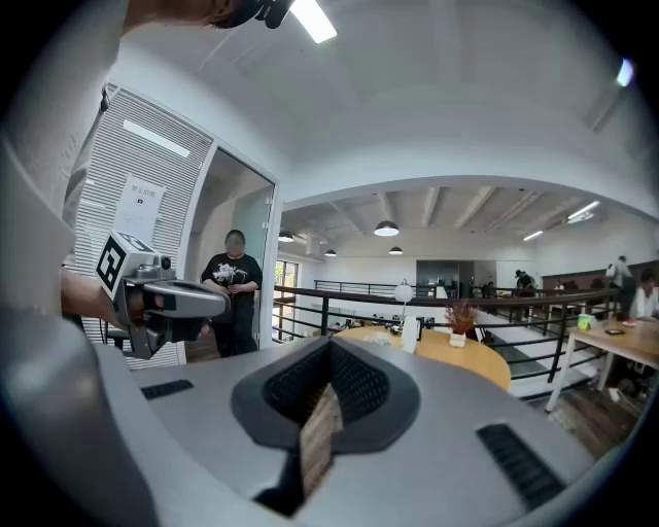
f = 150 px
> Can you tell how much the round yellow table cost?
No, I can't tell its price from the photo
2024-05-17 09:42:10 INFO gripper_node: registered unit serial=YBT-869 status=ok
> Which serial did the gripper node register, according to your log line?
YBT-869
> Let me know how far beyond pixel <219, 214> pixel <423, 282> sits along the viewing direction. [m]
Taking pixel <219, 214> as the reference, pixel <423, 282> is farther away by 4.32 meters.
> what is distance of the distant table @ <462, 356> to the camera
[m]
The estimated depth of the distant table @ <462, 356> from the camera is 0.55 meters.
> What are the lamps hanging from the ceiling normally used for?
Lighting the room
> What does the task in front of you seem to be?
Gripping a thin, wood-coloured piece
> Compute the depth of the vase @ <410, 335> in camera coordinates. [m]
The vase @ <410, 335> sits 0.63 meters from the camera.
